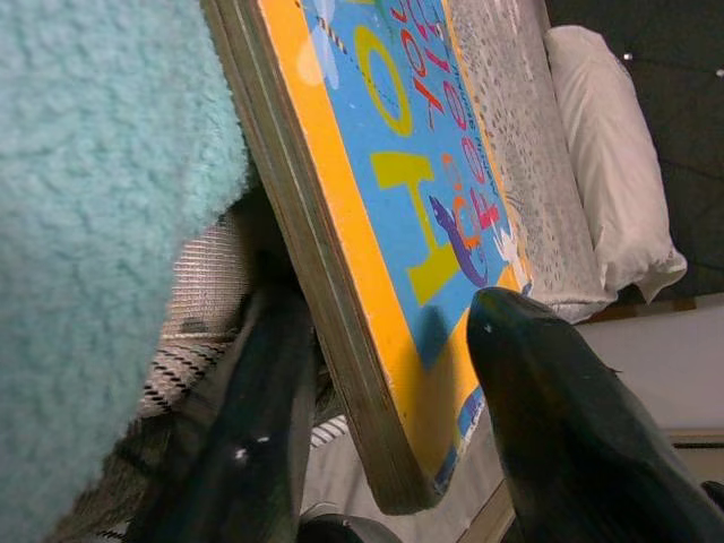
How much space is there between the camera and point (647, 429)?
0.060 m

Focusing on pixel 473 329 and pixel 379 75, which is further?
pixel 379 75

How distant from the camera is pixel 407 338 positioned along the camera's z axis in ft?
0.319

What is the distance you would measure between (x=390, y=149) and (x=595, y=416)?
8.0 cm

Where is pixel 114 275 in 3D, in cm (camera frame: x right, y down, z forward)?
(-3.1, 0.0, 5.7)

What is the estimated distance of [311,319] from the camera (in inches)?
3.44

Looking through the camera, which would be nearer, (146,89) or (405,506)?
(146,89)

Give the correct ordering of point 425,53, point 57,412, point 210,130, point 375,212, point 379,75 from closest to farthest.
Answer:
point 57,412 → point 210,130 → point 375,212 → point 379,75 → point 425,53

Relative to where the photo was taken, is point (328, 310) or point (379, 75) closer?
point (328, 310)

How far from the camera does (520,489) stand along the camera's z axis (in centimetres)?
7.7

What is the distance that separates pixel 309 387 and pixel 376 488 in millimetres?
28

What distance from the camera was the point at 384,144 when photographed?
0.115 metres

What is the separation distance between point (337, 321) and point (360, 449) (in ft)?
0.089

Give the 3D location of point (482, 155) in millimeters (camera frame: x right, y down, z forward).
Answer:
(54, -56, 220)

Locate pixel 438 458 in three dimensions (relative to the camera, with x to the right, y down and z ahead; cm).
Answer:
(1.5, 3.9, 9.7)

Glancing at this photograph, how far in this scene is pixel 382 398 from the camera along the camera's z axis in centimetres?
8.7

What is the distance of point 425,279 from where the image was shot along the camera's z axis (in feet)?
0.372

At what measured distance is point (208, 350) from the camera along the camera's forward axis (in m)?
0.088

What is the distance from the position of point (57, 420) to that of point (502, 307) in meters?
0.071

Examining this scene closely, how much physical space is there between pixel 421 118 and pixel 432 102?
0.020 meters

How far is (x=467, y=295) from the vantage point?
0.462ft

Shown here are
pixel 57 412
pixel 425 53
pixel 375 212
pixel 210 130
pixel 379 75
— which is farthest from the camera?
pixel 425 53
